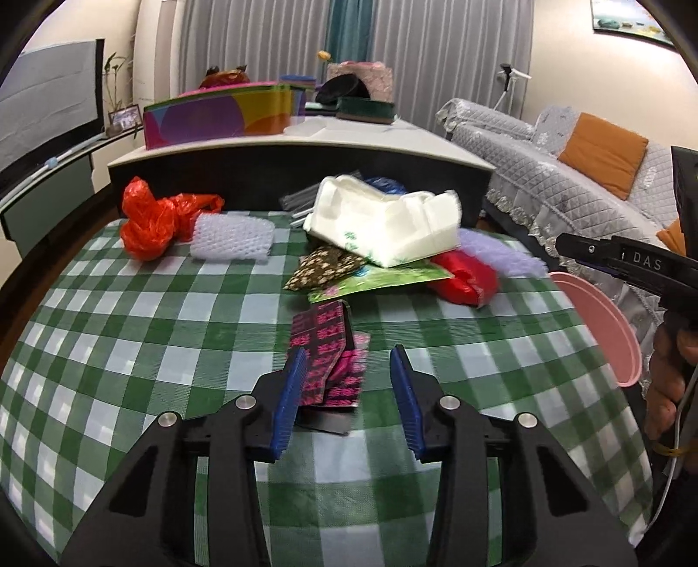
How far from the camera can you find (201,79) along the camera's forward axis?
1405 mm

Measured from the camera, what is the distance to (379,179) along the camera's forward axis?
0.318 metres

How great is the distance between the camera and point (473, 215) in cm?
36.1

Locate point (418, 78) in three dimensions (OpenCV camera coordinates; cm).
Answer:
(53.4, -160.6, 158.5)

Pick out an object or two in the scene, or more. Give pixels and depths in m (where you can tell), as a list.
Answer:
- brown flowered pouch (323, 266): 0.209 m
- white foam net (234, 238)
- green foil wrapper (384, 279): 0.209 m
- crumpled orange-red plastic bag (153, 223): 0.215 m
- creased cream plastic bag (388, 227): 0.256 m
- table (131, 349): 0.159 m

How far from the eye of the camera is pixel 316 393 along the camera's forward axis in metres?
0.130

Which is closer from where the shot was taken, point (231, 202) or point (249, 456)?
point (249, 456)

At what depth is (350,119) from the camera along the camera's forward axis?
1.735 feet

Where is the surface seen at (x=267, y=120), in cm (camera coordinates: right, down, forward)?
(-10.8, -21.6, 29.4)

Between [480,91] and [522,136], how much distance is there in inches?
25.01

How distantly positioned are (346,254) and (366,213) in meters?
0.055

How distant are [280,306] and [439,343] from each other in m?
0.133

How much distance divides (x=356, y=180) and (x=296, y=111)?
0.223 meters

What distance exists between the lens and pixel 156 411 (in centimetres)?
12.9

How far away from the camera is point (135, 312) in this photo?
0.188 m

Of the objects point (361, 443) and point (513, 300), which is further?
point (513, 300)

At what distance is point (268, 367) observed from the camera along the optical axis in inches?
6.78

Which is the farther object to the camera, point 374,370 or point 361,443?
point 374,370
